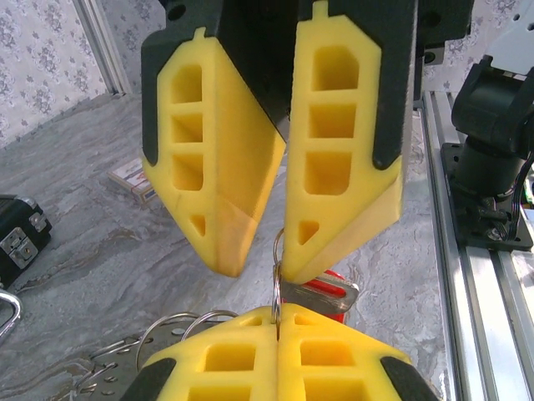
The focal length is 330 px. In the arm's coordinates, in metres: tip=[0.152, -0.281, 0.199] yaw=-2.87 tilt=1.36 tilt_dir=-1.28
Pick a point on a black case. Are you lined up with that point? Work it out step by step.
Black case: at (25, 225)
Going straight down, the gripper lands at: (275, 324)
Gap right in the picture ~ -0.280 m
Gap up in the picture ~ 0.206 m
Picture right, in the arm's axes = (cos(yaw), sin(yaw)) = (cos(-2.87), sin(-2.87)) = (-0.963, -0.268)
Picture up, in the arm's axes = (-sin(yaw), cos(yaw)) = (0.268, -0.963)
Move = gap right * picture right + gap up * picture up = -0.280 * (-0.963, -0.268) + 0.206 * (0.268, -0.963) = (0.325, -0.123) m
Target = tip + move = (0.152, -0.281) + (0.325, -0.123) = (0.477, -0.404) m
Length of the move = sqrt(0.325**2 + (-0.123)**2) = 0.347 m
Lined up (within 0.02 m)? 0.347 >= 0.02, so no
